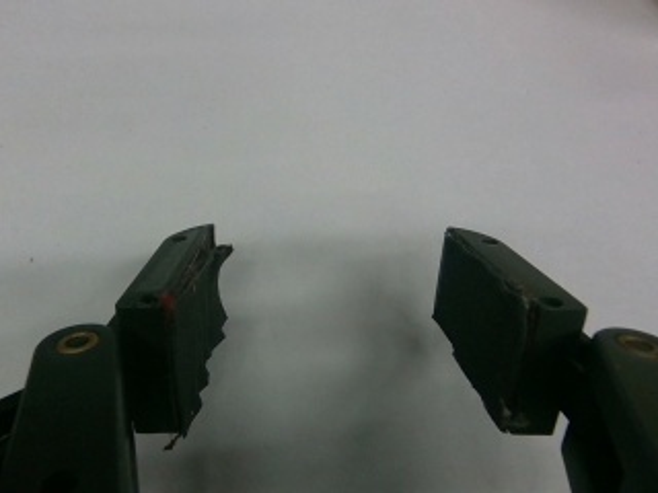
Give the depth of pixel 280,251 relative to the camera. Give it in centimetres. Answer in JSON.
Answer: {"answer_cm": 12.3}
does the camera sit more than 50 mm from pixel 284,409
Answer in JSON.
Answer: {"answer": true}
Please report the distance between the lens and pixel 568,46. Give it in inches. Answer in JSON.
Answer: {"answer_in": 7.4}
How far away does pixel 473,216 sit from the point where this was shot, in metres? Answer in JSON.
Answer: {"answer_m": 0.133}
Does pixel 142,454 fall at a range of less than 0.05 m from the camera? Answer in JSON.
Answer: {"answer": false}
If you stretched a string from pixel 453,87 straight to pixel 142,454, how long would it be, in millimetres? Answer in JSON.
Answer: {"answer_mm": 152}
